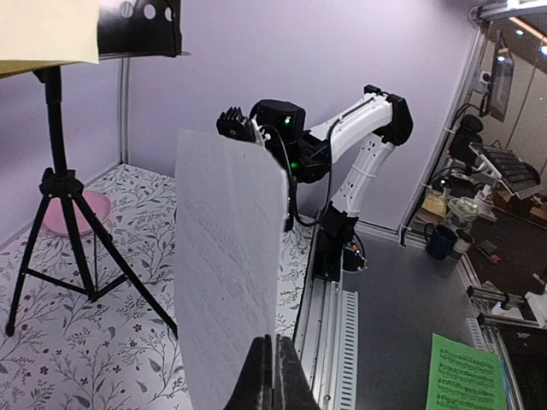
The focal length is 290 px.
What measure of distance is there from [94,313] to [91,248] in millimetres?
190

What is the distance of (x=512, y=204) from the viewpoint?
3329 millimetres

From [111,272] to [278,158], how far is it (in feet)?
1.43

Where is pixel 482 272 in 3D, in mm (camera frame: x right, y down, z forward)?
(1970, 662, 2170)

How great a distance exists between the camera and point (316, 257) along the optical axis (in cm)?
72.7

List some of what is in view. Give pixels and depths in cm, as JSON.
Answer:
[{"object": "grey floor", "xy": [402, 325], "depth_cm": 57.9}, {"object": "blue mug", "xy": [440, 240], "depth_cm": 80.7}]

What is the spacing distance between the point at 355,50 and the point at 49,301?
93.4 centimetres

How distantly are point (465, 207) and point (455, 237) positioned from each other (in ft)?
0.42

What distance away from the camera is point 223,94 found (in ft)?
2.73

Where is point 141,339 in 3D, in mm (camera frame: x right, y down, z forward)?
(-230, 246, 444)

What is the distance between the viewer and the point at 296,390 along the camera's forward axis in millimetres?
61

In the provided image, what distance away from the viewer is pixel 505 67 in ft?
1.66

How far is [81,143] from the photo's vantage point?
29.71 inches

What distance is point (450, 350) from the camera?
518 mm

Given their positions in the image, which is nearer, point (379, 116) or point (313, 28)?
point (379, 116)

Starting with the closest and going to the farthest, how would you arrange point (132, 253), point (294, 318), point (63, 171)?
point (63, 171) < point (294, 318) < point (132, 253)

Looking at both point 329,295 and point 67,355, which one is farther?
point 329,295

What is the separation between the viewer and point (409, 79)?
0.69 meters
